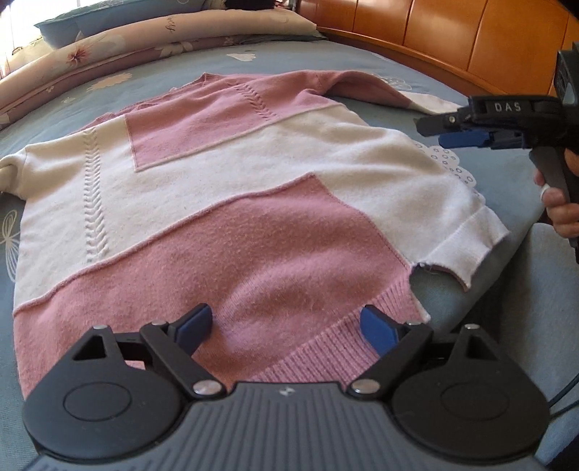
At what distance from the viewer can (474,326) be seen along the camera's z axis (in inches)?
3.27

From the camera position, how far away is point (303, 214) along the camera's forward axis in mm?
203

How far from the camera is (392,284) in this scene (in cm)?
17.0

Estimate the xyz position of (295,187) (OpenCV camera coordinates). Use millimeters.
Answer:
(7, -48, 225)

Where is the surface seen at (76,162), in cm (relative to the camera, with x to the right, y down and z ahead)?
(-26.1, -10.2, 24.7)

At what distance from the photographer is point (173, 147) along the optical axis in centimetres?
26.4

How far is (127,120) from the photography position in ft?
0.968

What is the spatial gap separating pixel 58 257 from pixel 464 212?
14.26 inches

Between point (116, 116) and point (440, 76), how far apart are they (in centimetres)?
86.7

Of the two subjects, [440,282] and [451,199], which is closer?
[440,282]

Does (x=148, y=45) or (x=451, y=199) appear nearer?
(x=451, y=199)

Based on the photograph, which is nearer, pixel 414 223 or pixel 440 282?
pixel 440 282

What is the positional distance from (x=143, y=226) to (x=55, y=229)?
0.104 m

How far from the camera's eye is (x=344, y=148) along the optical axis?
27.3 cm

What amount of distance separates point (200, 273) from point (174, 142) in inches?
7.20

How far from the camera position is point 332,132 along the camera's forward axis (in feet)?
0.943

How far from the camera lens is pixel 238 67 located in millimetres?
518
